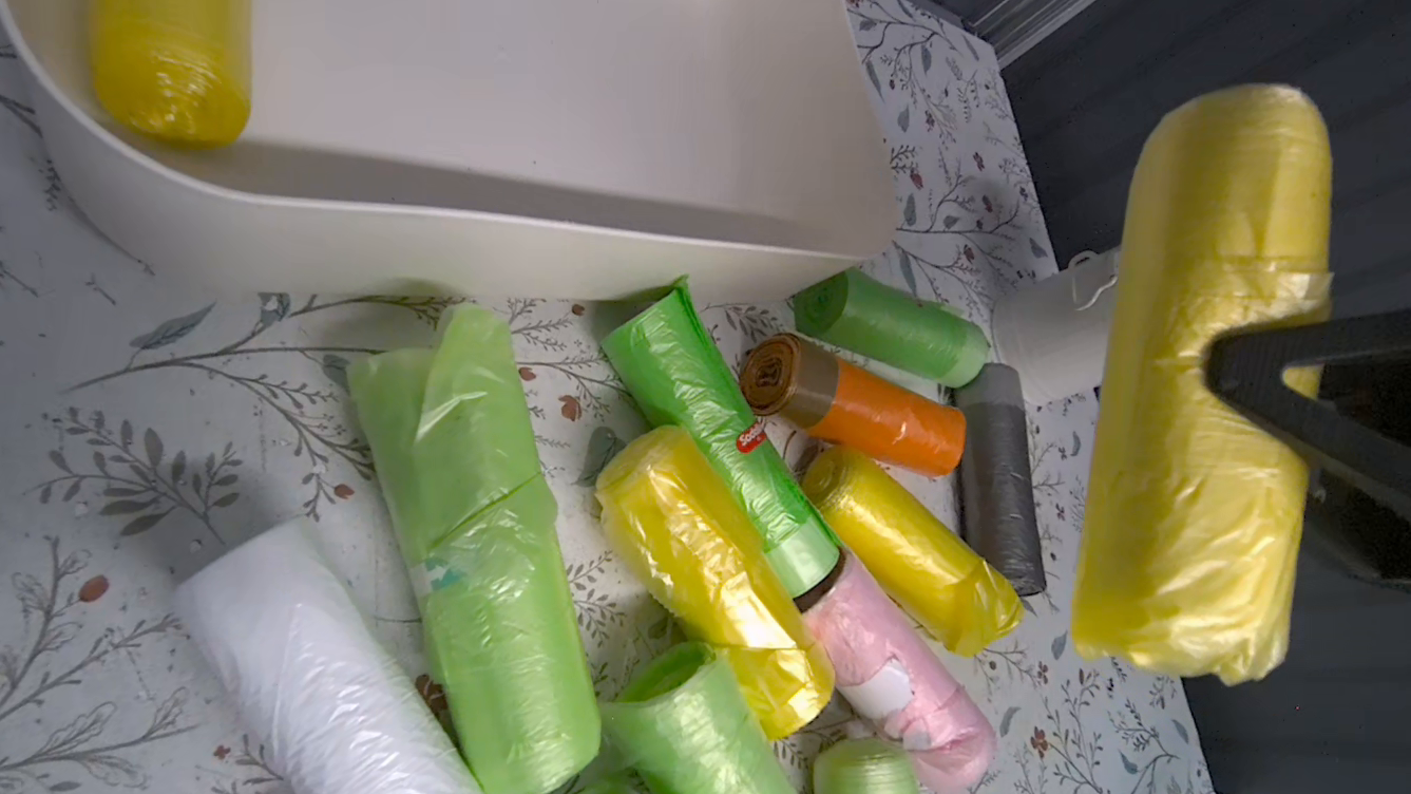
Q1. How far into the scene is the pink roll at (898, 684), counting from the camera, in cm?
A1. Around 34.3 centimetres.

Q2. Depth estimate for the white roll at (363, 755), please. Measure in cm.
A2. Around 20.3 centimetres.

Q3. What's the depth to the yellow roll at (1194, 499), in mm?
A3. It's 188 millimetres away.

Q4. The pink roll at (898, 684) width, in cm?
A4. About 4.6 centimetres.

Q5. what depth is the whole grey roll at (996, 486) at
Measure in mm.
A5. I'd say 460 millimetres.

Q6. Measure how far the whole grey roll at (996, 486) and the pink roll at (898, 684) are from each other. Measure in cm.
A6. Looks like 17.8 centimetres.

